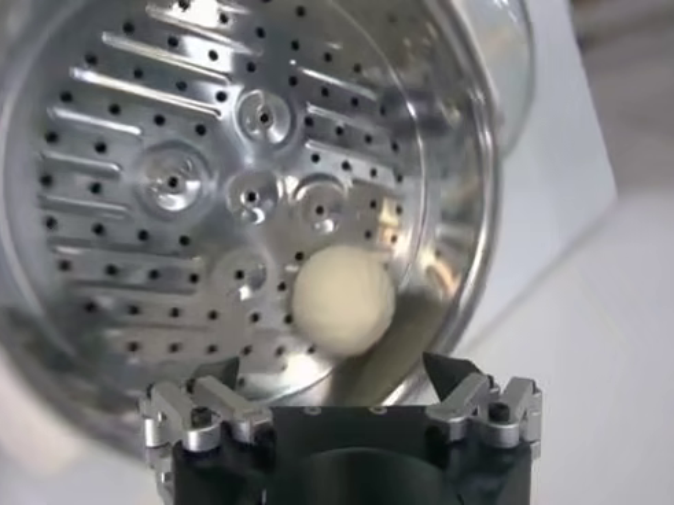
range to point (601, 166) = 69.2 cm.
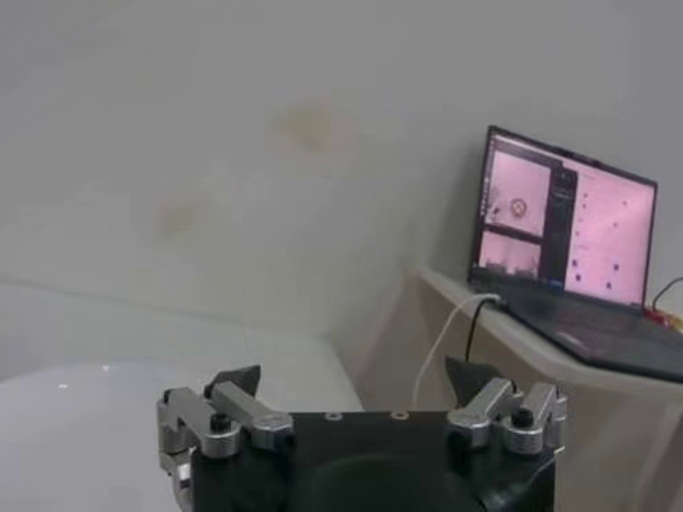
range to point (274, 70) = 66.8 cm.
